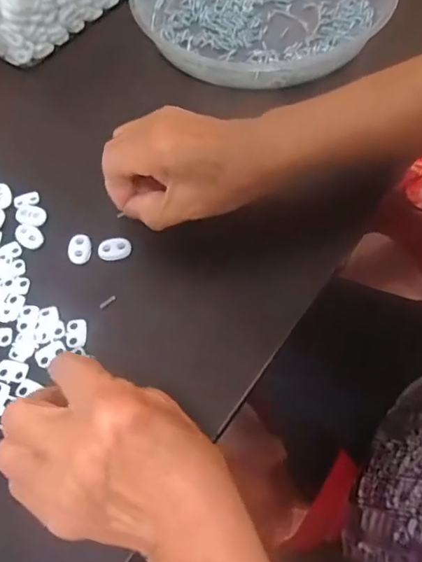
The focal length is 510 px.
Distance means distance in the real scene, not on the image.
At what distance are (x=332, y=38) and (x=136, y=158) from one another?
0.251 meters

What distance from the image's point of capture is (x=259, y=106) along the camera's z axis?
0.434 metres

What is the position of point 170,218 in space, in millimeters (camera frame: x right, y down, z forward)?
(-26, -39, 318)

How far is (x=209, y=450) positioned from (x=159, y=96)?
1.036 feet

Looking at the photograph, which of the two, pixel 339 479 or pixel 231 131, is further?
pixel 339 479

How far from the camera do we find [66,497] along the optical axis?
224 millimetres

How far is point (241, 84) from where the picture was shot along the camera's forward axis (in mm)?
424

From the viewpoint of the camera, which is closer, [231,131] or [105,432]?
[105,432]

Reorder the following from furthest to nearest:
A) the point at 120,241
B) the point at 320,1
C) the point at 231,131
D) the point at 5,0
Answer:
the point at 320,1 → the point at 5,0 → the point at 120,241 → the point at 231,131

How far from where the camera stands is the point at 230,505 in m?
0.238

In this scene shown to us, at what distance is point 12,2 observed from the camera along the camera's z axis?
0.393 metres

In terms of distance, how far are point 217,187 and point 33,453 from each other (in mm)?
174

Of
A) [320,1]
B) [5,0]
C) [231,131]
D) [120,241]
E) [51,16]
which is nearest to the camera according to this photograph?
[231,131]

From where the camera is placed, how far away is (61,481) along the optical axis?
0.226 metres

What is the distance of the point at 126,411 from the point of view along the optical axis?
22.8 centimetres

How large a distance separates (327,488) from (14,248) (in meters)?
0.381

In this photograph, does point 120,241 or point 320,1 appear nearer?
point 120,241

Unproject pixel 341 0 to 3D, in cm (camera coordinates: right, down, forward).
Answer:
(12.5, -26.8, 47.5)

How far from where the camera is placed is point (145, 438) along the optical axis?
0.747 ft

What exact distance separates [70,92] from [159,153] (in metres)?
0.206

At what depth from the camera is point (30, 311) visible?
33.2 centimetres

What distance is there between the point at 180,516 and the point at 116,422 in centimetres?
5.2

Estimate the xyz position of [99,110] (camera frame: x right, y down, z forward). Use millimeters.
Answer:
(-100, -153, 448)
